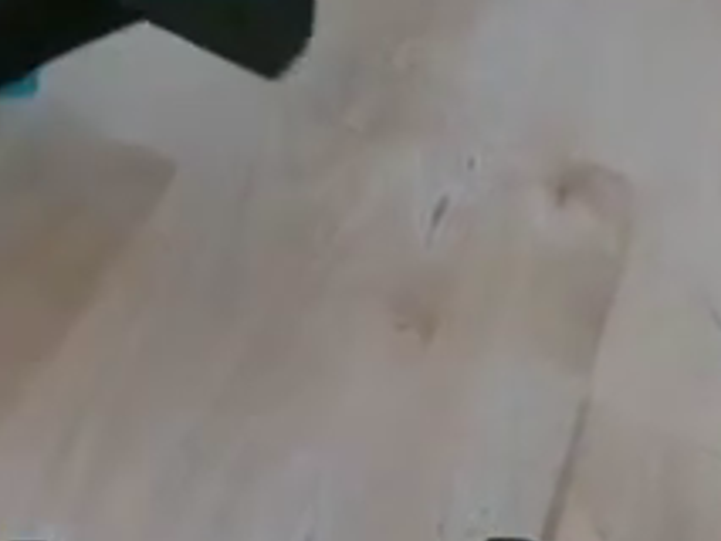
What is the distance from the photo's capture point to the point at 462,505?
0.296 m

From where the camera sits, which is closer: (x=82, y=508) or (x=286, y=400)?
(x=82, y=508)

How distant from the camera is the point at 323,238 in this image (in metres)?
0.344

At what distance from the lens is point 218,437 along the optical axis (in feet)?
0.945

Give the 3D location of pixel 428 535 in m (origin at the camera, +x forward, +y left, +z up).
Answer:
(0.287, -0.017, -0.069)

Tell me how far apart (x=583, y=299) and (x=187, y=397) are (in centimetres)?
13.3

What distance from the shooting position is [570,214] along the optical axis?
1.246ft

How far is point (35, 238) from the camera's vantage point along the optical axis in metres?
0.313

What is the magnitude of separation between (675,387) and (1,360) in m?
0.197

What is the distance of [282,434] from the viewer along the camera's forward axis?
0.295 m

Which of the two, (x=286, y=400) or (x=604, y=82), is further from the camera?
(x=604, y=82)

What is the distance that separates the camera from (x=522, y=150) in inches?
15.54

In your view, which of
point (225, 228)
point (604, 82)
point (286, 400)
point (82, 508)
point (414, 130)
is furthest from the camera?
point (604, 82)

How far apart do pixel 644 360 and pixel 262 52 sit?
0.523ft

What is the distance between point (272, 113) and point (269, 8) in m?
0.124

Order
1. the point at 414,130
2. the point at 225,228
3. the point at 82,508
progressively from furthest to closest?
the point at 414,130 > the point at 225,228 > the point at 82,508

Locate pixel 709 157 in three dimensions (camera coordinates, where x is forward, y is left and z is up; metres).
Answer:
(0.418, -0.118, 0.038)

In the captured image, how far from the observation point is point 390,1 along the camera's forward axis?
42.9 centimetres

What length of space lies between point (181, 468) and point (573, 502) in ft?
0.353

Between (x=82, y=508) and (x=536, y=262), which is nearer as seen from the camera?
(x=82, y=508)

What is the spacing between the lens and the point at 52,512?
0.855 ft

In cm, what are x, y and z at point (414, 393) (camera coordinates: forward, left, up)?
(31.6, -1.4, -3.5)

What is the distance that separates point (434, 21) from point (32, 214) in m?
0.179
